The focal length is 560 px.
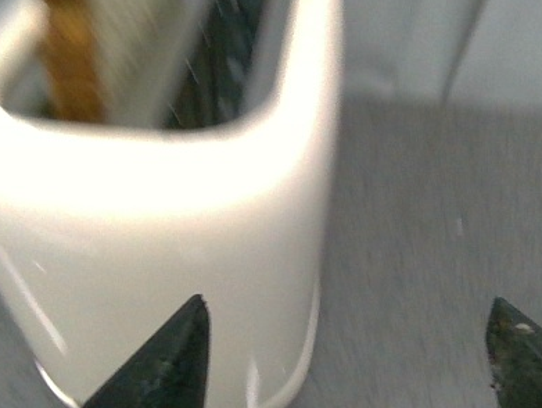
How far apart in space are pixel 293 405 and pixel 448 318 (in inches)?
4.24

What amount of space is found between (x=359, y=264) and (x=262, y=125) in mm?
198

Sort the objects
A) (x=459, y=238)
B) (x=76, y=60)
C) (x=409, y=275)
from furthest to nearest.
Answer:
(x=459, y=238), (x=409, y=275), (x=76, y=60)

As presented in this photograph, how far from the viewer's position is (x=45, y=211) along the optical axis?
16.1 centimetres

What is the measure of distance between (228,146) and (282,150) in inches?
0.63

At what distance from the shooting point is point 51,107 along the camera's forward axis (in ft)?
0.58

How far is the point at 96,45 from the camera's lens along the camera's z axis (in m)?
0.16

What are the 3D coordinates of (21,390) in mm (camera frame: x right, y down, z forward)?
(-124, 93, 277)

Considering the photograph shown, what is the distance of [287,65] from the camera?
189mm

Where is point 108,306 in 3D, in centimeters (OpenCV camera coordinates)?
(-5.4, 3.4, 18.7)

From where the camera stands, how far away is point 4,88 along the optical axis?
0.576 feet

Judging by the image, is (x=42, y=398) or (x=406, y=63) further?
(x=406, y=63)

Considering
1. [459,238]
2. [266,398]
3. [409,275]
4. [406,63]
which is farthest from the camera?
[406,63]

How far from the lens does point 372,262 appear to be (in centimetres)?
34.6

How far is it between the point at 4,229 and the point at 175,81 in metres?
0.07

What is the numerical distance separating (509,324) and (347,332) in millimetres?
227

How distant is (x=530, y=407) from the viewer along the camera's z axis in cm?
8.2

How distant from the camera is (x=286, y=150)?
164 millimetres

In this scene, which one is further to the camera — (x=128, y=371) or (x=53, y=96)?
(x=53, y=96)

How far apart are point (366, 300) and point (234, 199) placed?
19.0cm

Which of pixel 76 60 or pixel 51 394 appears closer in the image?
pixel 76 60

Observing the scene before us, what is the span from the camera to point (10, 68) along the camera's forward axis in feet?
0.60

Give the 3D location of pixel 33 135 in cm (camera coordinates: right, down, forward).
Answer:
(-6.7, -1.9, 15.8)
